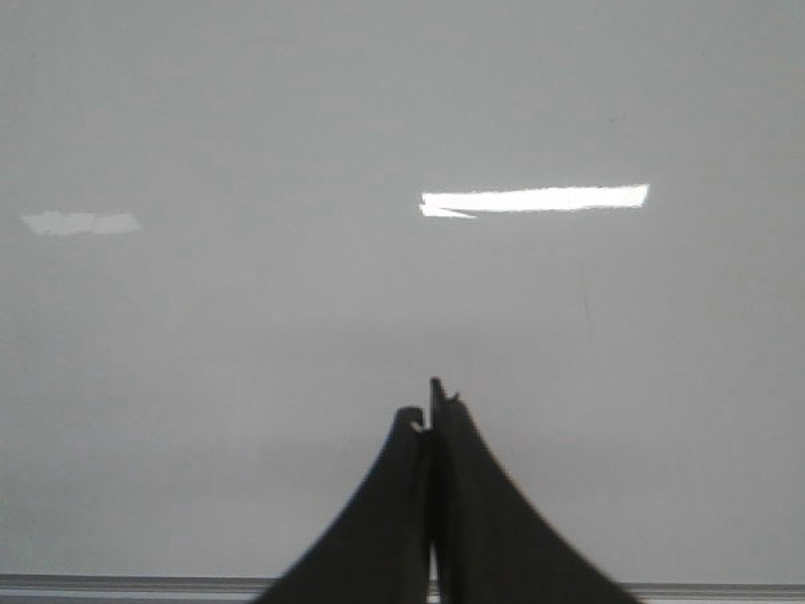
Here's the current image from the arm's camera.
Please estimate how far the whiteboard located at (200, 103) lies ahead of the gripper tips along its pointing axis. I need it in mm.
About 271 mm.
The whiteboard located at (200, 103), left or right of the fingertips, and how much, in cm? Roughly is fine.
Left by 13 cm.
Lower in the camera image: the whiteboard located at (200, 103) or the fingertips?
The fingertips.
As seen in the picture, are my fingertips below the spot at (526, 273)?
Yes.
